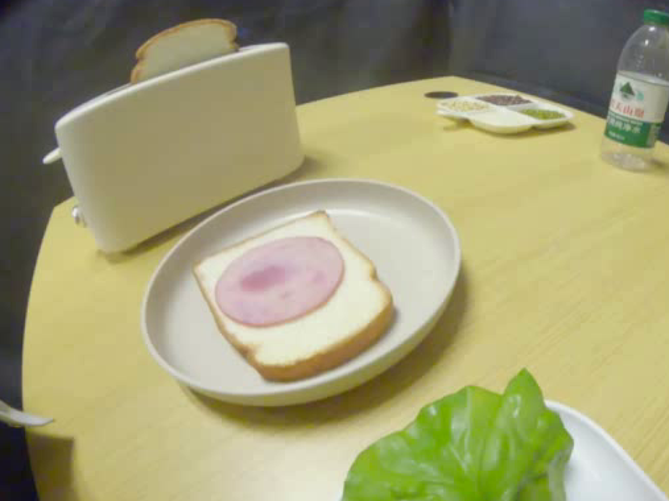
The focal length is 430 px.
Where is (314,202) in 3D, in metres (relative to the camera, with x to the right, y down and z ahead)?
(-0.018, -0.045, 0.355)

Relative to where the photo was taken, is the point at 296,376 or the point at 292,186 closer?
the point at 296,376

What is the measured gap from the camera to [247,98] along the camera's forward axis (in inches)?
14.52

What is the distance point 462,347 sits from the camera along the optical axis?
23.0cm

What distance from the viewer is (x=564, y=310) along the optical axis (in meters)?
0.239

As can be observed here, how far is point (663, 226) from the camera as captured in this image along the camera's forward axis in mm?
305

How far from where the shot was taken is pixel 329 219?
1.050ft

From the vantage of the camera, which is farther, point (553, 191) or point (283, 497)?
point (553, 191)

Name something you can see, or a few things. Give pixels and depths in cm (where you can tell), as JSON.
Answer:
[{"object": "water bottle", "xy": [640, 91]}, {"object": "toaster", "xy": [181, 141], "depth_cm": 35.7}, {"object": "round wooden table", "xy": [574, 294], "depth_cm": 24.9}]

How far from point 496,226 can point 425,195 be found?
81mm

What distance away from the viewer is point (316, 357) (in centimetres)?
21.5

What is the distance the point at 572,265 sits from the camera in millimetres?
275

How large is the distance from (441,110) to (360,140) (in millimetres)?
125

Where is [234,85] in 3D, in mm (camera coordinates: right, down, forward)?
(-103, -169, 354)

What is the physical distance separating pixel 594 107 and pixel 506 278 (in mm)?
618

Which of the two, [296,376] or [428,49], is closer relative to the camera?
[296,376]

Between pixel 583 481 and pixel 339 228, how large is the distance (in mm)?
255

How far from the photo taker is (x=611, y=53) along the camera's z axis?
0.587m
